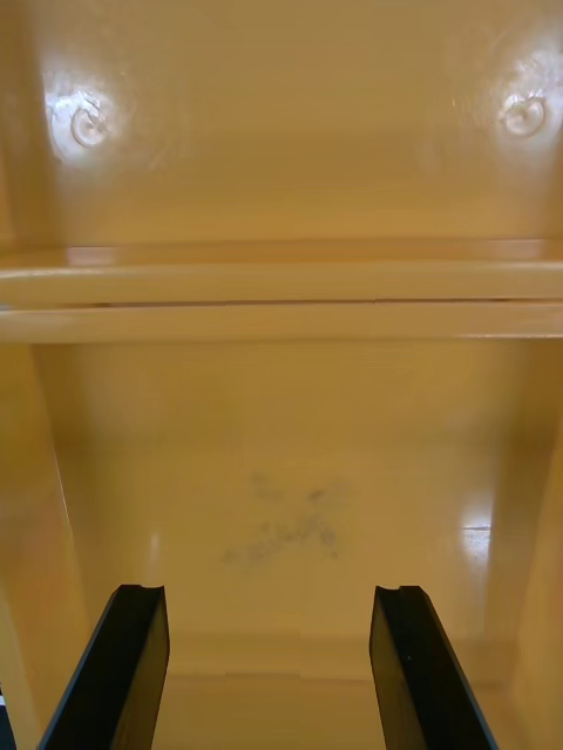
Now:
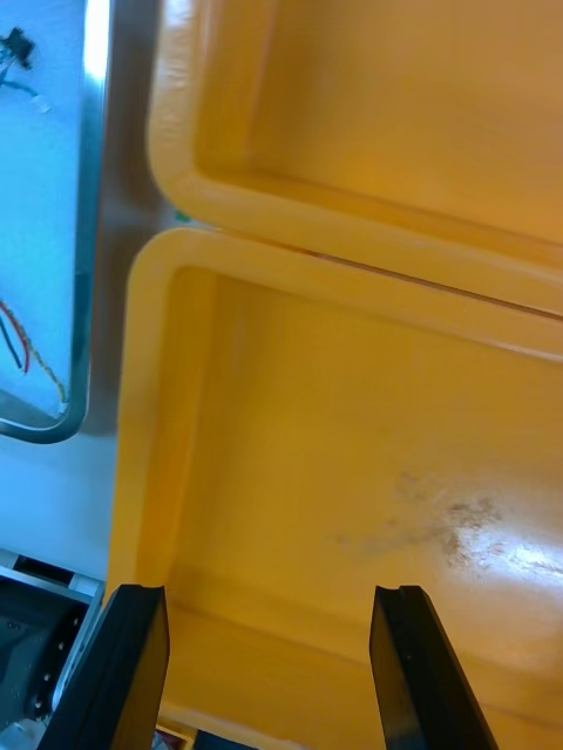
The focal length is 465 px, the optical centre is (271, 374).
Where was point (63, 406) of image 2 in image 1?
out of view
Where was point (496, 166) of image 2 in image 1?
[222, 191]
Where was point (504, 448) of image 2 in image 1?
[332, 429]
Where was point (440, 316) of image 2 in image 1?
[168, 326]
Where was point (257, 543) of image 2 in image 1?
[155, 582]
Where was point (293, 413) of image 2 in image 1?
[139, 447]
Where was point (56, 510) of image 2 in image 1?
out of view
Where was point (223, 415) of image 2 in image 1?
[80, 466]
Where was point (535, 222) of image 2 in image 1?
[272, 227]
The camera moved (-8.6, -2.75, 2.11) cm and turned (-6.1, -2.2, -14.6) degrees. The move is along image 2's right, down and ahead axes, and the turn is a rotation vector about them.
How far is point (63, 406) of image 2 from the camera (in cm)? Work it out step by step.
Match in image 1: out of view, so can't triangulate
Estimated depth: about 26.3 cm
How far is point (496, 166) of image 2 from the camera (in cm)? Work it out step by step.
Match in image 1: (222, 191)
Lens distortion: small
Corrected for the turn = (222, 191) rotated by (6.1, 2.2, 14.6) degrees = (294, 127)
Shift in x = 294 - 496 = -202 px
Pixels from centre = 294 - 271 = 23 px
Depth = (focal length * move right - pixels from centre * move ahead) / shift = (465 * (-8.6) - 23 * 2.11) / (-202) = (-3999 - 48.53) / (-202) = -4047.53 / (-202) = 20.0 cm
